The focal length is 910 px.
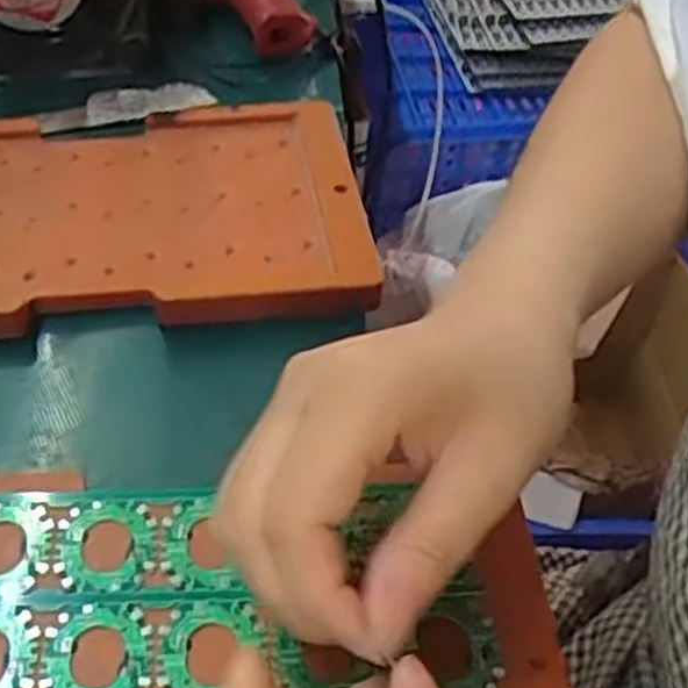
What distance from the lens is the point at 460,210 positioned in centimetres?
104.8

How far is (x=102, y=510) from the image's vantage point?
0.292m

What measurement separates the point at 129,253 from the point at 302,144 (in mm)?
109

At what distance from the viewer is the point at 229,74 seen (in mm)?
511

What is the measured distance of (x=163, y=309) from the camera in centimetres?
37.0

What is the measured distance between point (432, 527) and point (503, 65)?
97.0 centimetres

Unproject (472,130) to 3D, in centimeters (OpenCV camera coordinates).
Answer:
(14.4, -24.3, 110.9)

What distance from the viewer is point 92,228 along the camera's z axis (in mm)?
400

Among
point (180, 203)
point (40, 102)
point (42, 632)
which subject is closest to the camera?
point (42, 632)

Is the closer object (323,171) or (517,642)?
(517,642)

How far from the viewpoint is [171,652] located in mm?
258

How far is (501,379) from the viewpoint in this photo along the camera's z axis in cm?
24.4

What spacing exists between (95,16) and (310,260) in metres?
0.203

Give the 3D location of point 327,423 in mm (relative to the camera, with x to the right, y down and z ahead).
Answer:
(-4, 19, 220)

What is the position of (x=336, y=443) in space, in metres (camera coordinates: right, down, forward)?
(-0.002, 0.024, 0.217)

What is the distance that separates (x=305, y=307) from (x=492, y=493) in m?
0.166

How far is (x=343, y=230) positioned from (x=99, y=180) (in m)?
0.117

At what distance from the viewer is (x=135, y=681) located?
251 mm

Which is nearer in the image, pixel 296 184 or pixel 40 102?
pixel 296 184

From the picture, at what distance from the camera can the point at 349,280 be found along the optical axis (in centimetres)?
37.9

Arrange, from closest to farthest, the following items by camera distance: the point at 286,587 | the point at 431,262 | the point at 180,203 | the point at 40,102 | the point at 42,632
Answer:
the point at 286,587 < the point at 42,632 < the point at 180,203 < the point at 40,102 < the point at 431,262

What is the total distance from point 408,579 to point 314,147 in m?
0.278

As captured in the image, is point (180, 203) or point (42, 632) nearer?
point (42, 632)
